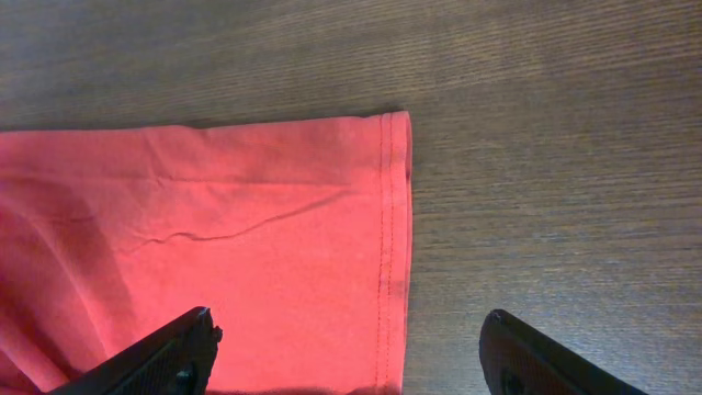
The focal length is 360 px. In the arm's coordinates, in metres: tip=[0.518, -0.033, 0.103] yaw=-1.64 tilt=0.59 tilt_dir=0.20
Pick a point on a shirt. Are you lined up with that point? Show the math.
Shirt: at (221, 221)
Where the gripper would land: (382, 285)
Error right in the picture ≈ -0.102 m
Error up in the picture ≈ 0.037 m
Picture right, in the arm's axes = (cos(yaw), sin(yaw)) = (cos(-1.64), sin(-1.64)) = (-0.069, -0.998)
Picture up, in the arm's axes = (-sin(yaw), cos(yaw)) = (0.998, -0.069)
Move = error right × picture right + error up × picture up = -0.102 × (-0.069, -0.998) + 0.037 × (0.998, -0.069) = (0.044, 0.099) m
Goal = tip + move = (0.518, -0.033) + (0.044, 0.099) = (0.562, 0.066) m
Length of the move = √(0.044² + 0.099²) = 0.108 m
Lined up (within 0.02 m)? 0.108 ≥ 0.02, so no
